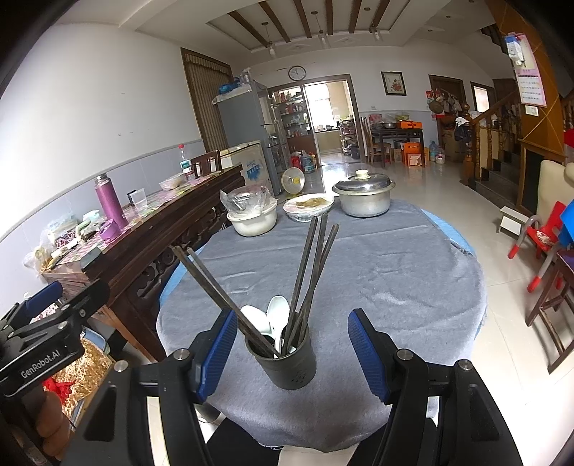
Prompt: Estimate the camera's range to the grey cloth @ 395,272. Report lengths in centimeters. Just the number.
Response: 44.0

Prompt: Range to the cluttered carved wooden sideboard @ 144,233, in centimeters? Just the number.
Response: 53.1

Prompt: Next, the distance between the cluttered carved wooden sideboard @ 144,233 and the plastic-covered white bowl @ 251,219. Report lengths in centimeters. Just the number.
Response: 34.5

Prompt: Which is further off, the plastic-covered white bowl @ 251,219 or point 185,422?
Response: plastic-covered white bowl @ 251,219

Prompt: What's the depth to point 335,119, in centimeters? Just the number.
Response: 422.0

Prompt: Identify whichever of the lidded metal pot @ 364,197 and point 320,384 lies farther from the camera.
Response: lidded metal pot @ 364,197

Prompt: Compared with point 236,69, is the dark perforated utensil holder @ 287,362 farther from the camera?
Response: No.

